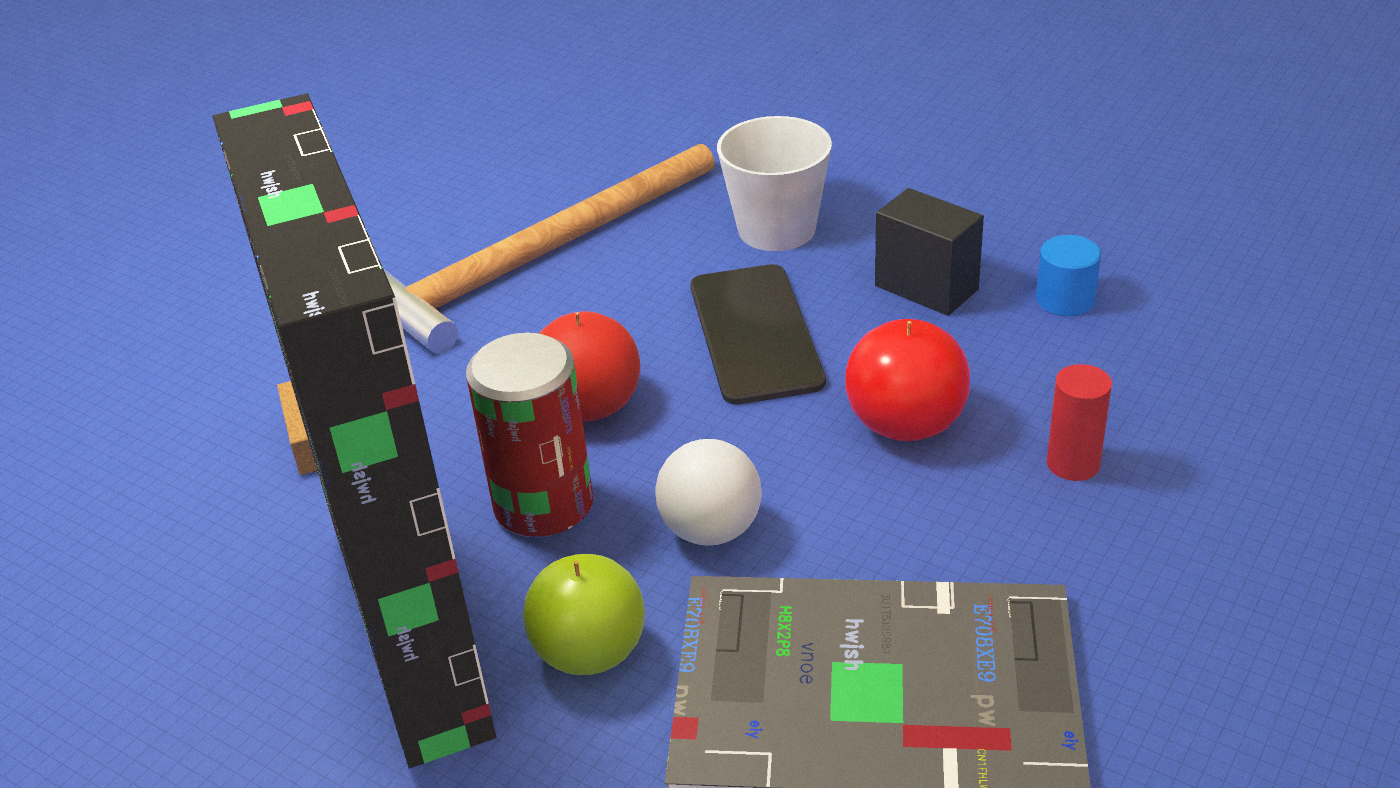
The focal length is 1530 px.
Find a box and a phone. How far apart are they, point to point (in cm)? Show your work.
Box: pixel (928, 250), depth ≈ 112.0 cm
Phone: pixel (756, 335), depth ≈ 112.6 cm
Gap across the image ≈ 14.0 cm
Depth gap = 112.6 − 112.0 = 0.6 cm
Total distance = √(gap across the image² + depth gap²) = √(14.0² + 0.6²) = 14.0 cm
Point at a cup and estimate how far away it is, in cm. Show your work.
Position in the image: (775, 197)
Edge pixels: (755, 247), (779, 116)
Size in pixels = √((779 − 755)² + (247 − 116)²) = 133 px
Actual size ≈ 10.9 cm
Depth = focal length × actual size ÷ size in pixels = 1530 × 10.9 ÷ 133 = 125.4 cm
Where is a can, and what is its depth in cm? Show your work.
Position in the image: (531, 433)
Edge pixels: (515, 334), (544, 536)
Size in pixels = √((544 − 515)² + (536 − 334)²) = 204 px
Actual size ≈ 13.2 cm
Depth = focal length × actual size ÷ size in pixels = 1530 × 13.2 ÷ 204 = 99.0 cm
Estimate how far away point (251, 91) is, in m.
1.488
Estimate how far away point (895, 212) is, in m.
1.132
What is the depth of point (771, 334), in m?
1.126
